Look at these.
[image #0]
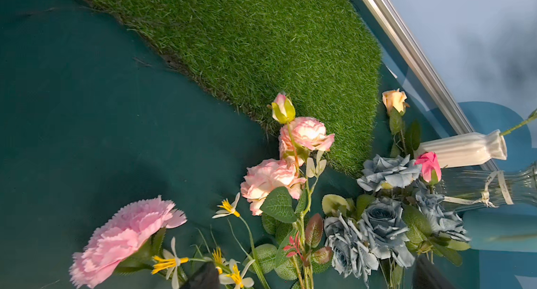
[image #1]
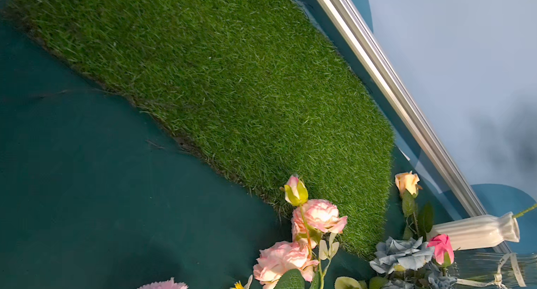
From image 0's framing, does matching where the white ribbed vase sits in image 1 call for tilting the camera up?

yes

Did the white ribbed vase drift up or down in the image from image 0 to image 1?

down

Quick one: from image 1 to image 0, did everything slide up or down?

up

